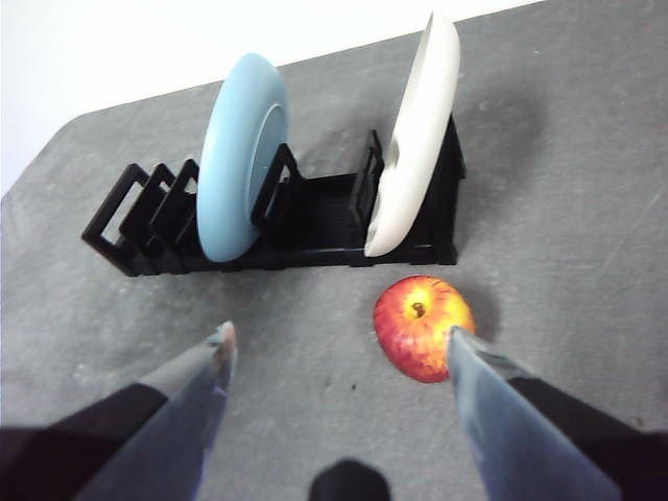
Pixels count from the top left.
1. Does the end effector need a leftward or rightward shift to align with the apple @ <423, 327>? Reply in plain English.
Pretty sure it's right.
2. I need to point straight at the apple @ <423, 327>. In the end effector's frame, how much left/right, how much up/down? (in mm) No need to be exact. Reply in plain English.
Go 55 mm to the right and 91 mm down.
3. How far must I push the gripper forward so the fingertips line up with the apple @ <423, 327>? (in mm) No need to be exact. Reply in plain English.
Close to 160 mm.
